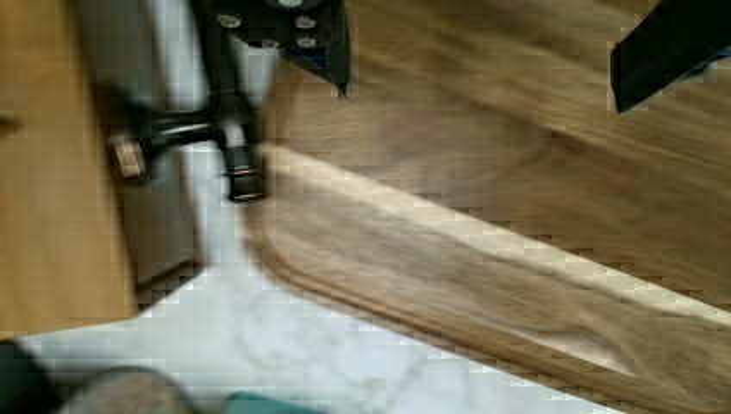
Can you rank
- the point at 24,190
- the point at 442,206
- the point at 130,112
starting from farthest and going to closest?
the point at 442,206, the point at 130,112, the point at 24,190

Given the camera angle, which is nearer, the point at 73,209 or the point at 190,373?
the point at 73,209

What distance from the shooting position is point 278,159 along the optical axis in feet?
1.101

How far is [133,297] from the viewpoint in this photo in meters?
0.231

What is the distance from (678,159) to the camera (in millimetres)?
353

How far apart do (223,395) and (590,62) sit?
12.97 inches

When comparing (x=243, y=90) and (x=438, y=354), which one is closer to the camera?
(x=243, y=90)

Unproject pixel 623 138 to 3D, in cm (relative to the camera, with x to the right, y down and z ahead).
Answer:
(16.4, -4.1, 35.0)

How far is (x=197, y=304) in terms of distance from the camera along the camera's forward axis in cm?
35.5

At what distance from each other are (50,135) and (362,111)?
0.574 feet

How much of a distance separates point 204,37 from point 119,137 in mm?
65

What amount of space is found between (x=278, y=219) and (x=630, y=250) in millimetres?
232

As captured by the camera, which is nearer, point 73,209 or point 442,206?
point 73,209

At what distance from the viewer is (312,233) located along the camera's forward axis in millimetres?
341

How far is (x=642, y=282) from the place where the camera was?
1.168 ft

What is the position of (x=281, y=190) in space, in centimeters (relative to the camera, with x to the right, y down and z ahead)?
(-5.8, -0.7, 33.7)

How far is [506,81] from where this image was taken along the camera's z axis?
343 mm

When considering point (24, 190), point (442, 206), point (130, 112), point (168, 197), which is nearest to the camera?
point (24, 190)

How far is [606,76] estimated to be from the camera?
1.139 ft

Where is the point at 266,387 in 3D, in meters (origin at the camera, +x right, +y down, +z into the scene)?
(-0.073, 0.126, 0.363)

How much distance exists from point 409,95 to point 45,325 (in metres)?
0.231

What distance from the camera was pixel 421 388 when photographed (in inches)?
14.48

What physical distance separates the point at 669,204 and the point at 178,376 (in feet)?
1.142
